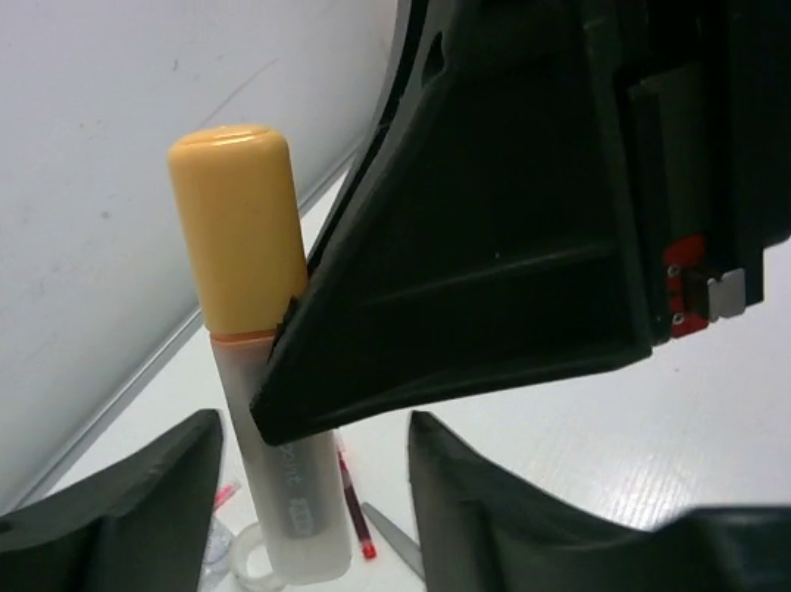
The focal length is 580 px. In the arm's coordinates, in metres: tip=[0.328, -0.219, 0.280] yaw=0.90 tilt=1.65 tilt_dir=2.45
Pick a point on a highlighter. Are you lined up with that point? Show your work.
Highlighter: pixel (231, 172)
Where the gripper would land if lowered vertically: (312, 422)
Error right in the image ≈ 0.009 m (measured parallel to the ground, though from here the point appears left of the landing spot)
Error up in the image ≈ 0.006 m
Image right, in the arm's axes = (cos(yaw), sin(yaw)) = (cos(0.90), sin(0.90)) = (0.622, 0.783)
Image up, in the arm's axes = (-sin(yaw), cos(yaw)) = (-0.783, 0.622)
Move = error right × image right + error up × image up = 0.009 × (0.622, 0.783) + 0.006 × (-0.783, 0.622) = (0.001, 0.011) m
New position = tip + move = (0.328, -0.219) + (0.001, 0.011) = (0.329, -0.208) m
Length of the move = √(0.001² + 0.011²) = 0.011 m
Lined up (within 0.02 m)? 0.011 < 0.02, so yes
